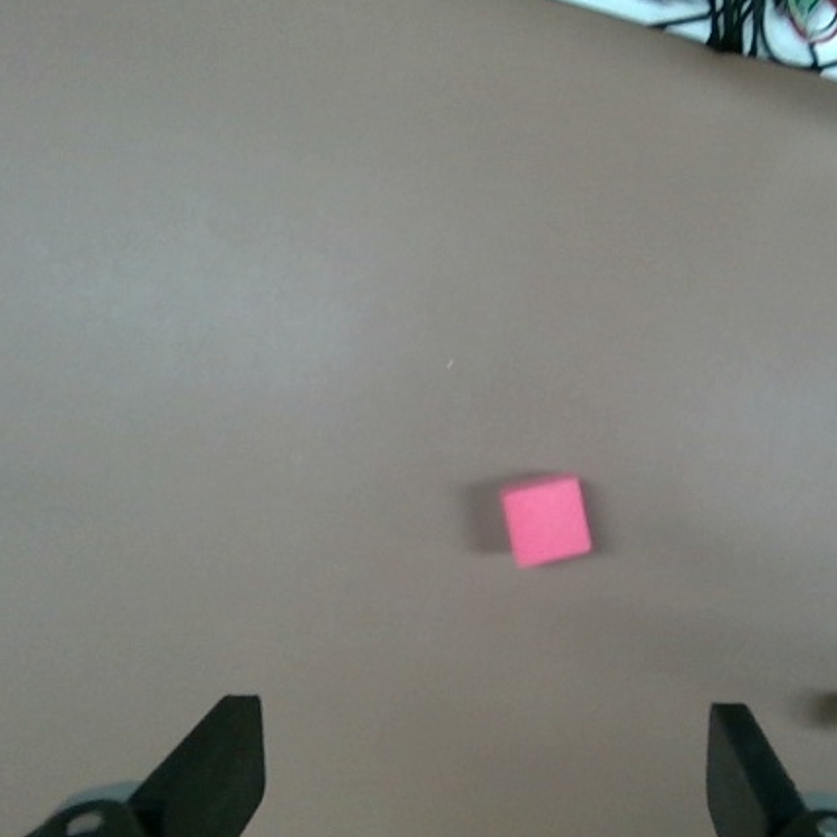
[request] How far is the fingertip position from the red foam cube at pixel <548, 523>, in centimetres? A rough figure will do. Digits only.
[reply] 43
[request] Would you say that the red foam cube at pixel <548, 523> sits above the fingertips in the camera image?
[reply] yes
